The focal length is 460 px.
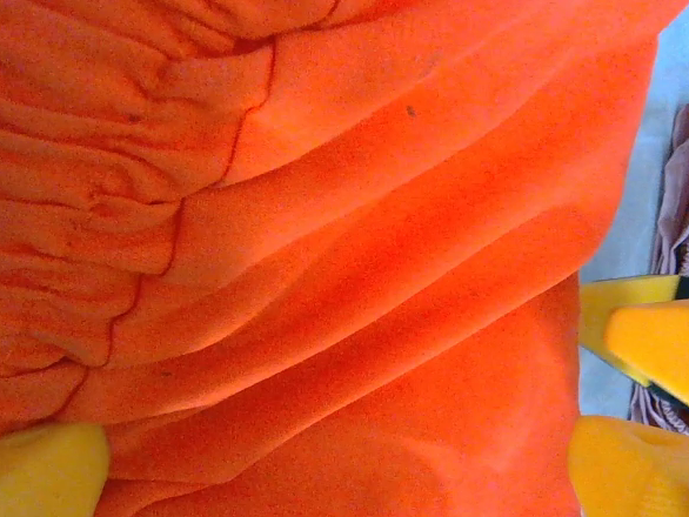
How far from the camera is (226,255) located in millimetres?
95

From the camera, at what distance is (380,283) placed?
12.2 cm

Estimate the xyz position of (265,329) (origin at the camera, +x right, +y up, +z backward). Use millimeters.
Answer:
(-19, -17, -110)

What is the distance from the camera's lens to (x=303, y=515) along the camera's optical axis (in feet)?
0.416

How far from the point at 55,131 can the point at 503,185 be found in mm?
114

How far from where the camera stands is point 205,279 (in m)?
0.095

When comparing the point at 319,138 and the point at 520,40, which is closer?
the point at 319,138

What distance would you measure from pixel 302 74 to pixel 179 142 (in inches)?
1.09

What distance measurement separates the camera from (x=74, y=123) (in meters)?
0.080

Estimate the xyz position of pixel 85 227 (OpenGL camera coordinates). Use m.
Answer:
(-0.048, 0.006, -0.084)

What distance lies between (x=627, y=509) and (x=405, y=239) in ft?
0.249

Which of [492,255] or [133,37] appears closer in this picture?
[133,37]

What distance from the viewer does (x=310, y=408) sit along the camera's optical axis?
120 millimetres

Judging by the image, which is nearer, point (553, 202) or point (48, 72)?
point (48, 72)

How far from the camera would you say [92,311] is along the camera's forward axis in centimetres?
8.7

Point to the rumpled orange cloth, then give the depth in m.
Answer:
(352,254), 0.123 m

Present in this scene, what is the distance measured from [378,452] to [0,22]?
13.5 centimetres

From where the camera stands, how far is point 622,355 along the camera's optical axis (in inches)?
6.00
